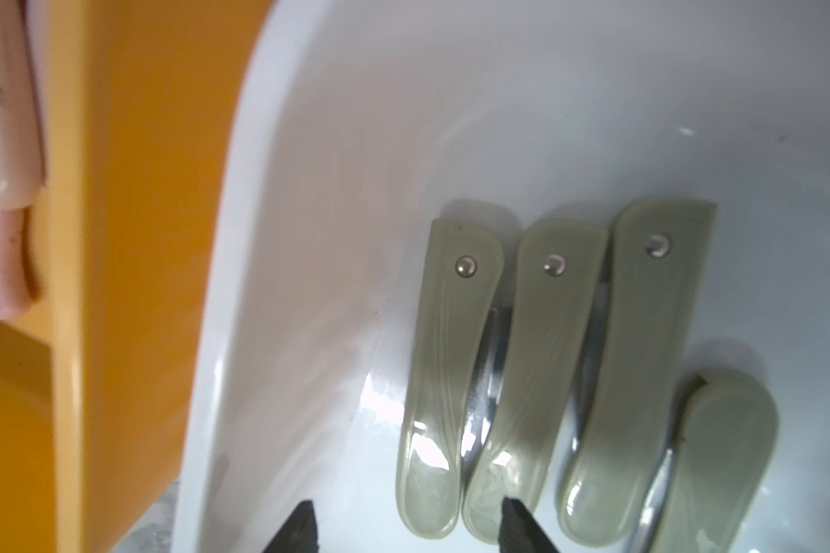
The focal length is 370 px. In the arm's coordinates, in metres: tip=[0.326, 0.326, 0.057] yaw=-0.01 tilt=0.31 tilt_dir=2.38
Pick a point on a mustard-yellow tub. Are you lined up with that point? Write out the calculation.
Mustard-yellow tub: at (130, 210)
Going straight down, the gripper lands at: (430, 462)
Gap right in the picture ≈ -0.045 m
Gap up in the picture ≈ 0.072 m
Picture right, in the arm's axes = (cos(yaw), sin(yaw)) = (cos(-0.01), sin(-0.01)) = (1.000, -0.010)
Picture up, in the arm's axes = (-sin(yaw), cos(yaw)) = (0.010, 1.000)
Move = gap right × picture right + gap up × picture up = -0.045 × (1.000, -0.010) + 0.072 × (0.010, 1.000) = (-0.044, 0.072) m
New position = tip + move = (0.326, 0.326) + (-0.044, 0.072) = (0.282, 0.398) m
Distance to move = √((-0.044)² + 0.072²) = 0.084 m
Lined up (within 0.02 m)? 0.084 ≥ 0.02, so no
